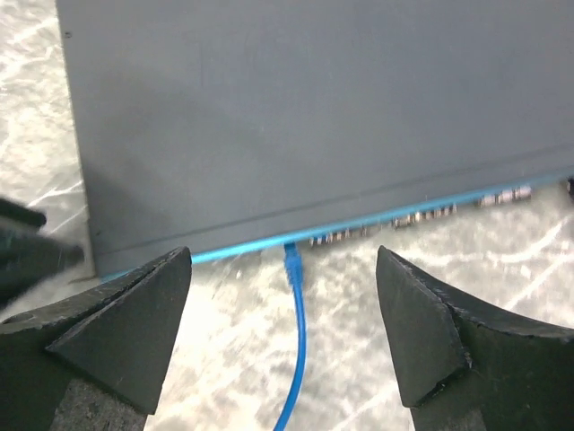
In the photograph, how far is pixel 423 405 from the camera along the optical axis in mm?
95

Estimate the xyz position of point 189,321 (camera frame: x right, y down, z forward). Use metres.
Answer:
(-0.082, 0.085, 0.279)

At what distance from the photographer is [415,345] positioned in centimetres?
10.1

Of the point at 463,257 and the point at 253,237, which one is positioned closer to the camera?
the point at 253,237

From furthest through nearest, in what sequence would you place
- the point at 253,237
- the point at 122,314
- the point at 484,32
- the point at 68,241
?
the point at 68,241
the point at 484,32
the point at 253,237
the point at 122,314

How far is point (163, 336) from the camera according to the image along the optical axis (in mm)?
121

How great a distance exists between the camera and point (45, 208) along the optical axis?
0.292m

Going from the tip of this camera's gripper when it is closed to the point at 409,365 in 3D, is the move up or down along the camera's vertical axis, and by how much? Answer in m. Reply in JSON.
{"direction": "down", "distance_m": 0.027}

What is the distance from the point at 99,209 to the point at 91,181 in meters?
0.021

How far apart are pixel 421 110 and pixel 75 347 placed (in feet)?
0.828

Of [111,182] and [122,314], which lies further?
[111,182]

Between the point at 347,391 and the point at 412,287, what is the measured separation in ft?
0.669

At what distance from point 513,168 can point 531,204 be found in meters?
0.063

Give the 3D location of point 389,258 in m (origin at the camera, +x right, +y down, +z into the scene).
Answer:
(0.036, 0.017, 0.132)

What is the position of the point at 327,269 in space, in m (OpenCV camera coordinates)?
(0.027, 0.045, 0.284)

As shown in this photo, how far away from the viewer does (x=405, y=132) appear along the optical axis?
0.835 feet

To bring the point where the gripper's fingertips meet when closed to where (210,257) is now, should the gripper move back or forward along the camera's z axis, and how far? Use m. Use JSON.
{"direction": "forward", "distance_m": 0.094}

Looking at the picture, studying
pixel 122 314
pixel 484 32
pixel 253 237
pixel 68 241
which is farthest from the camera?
pixel 68 241

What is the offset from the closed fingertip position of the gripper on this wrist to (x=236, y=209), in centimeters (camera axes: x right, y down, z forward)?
(-3.5, -2.1, 9.8)

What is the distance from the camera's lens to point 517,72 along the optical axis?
26.0cm

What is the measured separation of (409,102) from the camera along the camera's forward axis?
0.258 meters

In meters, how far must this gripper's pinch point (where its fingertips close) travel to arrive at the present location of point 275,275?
0.139

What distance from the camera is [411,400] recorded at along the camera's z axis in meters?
0.105

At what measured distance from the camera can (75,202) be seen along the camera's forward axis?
293mm

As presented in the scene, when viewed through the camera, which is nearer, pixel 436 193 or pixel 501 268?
pixel 436 193

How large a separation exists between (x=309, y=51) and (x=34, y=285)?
240 mm
